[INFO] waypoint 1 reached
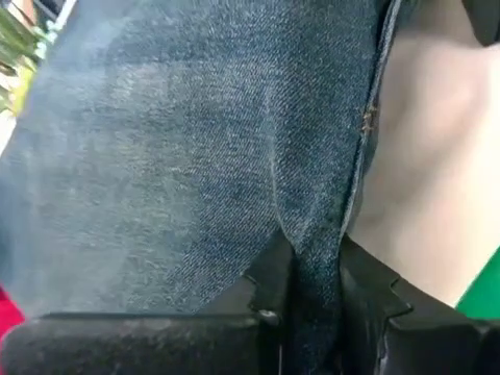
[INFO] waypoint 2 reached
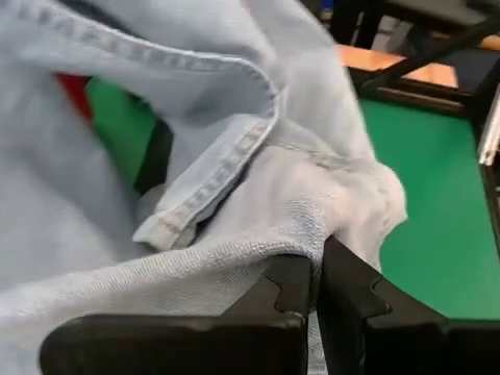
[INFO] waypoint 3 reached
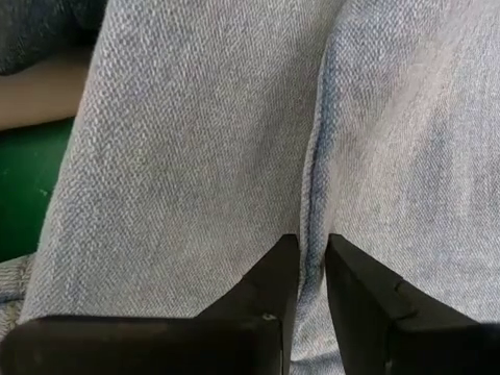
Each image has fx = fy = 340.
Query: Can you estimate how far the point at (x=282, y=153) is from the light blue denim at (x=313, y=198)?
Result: 2.1 centimetres
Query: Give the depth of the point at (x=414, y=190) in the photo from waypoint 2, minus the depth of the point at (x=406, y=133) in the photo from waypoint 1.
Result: 39.2 centimetres
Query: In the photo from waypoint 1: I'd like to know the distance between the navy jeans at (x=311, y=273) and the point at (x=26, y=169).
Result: 17.5 centimetres
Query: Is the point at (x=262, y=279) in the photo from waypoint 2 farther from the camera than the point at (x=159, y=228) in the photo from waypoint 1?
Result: no
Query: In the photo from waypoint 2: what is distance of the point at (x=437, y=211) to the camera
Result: 50.3 centimetres
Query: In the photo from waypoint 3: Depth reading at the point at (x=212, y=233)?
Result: 11.2 centimetres
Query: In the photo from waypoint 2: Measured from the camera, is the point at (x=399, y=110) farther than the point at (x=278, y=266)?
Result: yes
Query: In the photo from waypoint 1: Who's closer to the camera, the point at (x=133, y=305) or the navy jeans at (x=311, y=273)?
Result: the navy jeans at (x=311, y=273)
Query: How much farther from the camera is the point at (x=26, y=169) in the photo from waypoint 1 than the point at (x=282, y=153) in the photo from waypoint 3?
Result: 7.7 centimetres
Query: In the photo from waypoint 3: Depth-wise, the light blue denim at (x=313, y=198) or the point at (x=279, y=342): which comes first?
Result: the point at (x=279, y=342)
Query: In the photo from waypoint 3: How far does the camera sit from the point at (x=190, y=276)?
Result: 11.2 centimetres
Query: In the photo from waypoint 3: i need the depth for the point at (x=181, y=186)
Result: 10.4 centimetres
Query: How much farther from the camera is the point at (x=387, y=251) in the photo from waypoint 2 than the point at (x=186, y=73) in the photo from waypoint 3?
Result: 36.3 centimetres
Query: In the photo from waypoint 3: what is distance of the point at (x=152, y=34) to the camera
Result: 9.0 centimetres
